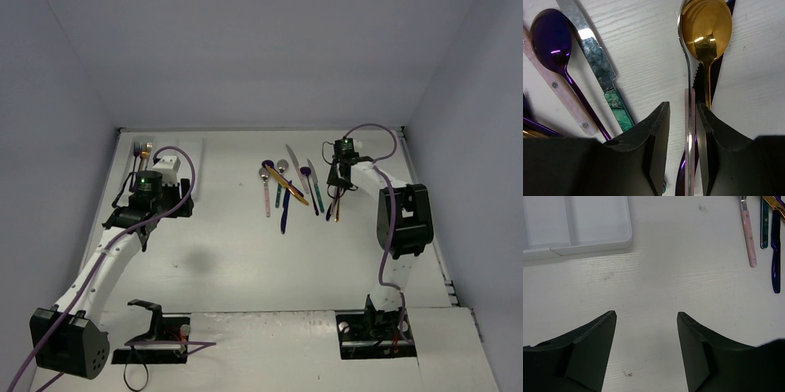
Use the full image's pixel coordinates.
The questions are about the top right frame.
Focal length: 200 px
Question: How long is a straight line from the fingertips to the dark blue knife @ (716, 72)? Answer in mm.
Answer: 44

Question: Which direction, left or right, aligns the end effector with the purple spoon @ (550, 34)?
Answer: left

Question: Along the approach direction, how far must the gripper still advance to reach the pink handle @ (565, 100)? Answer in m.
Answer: 0.02

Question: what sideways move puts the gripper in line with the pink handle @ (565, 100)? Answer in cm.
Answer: left: 11

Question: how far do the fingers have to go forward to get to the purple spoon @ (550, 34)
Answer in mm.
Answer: 50

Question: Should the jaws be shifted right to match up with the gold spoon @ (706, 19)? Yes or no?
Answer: Yes

